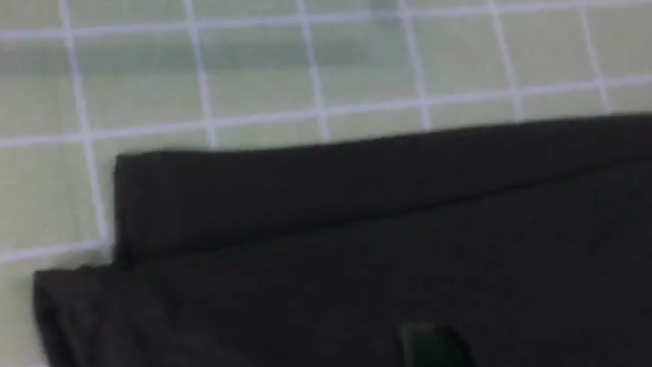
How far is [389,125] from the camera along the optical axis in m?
0.37

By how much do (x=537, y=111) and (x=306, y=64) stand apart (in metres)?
0.11

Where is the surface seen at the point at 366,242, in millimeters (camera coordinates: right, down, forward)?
(15, 23, 353)

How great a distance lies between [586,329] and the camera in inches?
15.39

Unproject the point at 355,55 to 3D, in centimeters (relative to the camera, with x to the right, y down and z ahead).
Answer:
(1.2, -5.2, 36.7)

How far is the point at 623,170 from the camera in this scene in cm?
41.3

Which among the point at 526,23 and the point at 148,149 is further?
the point at 526,23

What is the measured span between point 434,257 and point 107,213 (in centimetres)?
13.2

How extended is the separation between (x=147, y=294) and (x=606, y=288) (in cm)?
20.1

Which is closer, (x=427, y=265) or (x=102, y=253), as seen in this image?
(x=102, y=253)

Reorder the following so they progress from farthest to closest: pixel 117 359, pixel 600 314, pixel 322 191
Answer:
pixel 600 314
pixel 322 191
pixel 117 359

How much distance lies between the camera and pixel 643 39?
0.43m

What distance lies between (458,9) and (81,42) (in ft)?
0.54

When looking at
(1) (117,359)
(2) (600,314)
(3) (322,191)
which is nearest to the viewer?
(1) (117,359)

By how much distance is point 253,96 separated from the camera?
344 mm

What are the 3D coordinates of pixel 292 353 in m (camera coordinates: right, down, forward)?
(-0.012, 0.062, 0.333)

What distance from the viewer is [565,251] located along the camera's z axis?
0.39 m

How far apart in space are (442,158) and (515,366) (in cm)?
8.9

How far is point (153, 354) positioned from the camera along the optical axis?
311mm

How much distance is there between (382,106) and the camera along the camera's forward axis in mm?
369

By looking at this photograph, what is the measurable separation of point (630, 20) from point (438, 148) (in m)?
0.13

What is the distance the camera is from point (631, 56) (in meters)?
0.43

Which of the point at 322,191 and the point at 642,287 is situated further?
the point at 642,287
